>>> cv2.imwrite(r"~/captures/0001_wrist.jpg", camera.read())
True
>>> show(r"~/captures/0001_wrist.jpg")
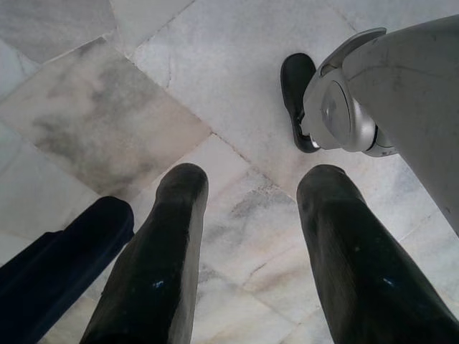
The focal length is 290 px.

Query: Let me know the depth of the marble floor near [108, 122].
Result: 58.7 centimeters
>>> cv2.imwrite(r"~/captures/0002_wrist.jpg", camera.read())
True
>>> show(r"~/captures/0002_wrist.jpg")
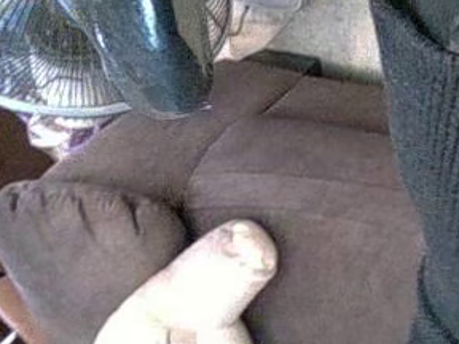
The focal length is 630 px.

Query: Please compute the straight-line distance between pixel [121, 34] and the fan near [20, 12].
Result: 76.4 centimeters
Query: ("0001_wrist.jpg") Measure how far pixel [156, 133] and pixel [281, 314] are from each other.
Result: 54.7 centimeters
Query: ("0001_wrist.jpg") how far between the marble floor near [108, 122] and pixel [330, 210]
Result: 59.2 centimeters
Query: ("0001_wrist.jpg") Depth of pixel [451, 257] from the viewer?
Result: 63.6 centimeters
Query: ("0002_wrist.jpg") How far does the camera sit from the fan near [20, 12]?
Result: 77.5 centimeters
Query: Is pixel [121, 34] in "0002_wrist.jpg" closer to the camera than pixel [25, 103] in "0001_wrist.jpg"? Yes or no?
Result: yes
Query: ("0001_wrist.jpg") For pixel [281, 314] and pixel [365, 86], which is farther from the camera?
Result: pixel [281, 314]
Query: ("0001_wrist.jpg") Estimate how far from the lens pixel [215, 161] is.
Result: 60.2 centimeters
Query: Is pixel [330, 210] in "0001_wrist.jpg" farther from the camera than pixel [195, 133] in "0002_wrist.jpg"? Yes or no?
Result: no
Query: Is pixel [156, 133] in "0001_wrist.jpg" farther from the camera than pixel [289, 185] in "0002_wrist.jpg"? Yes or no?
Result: no
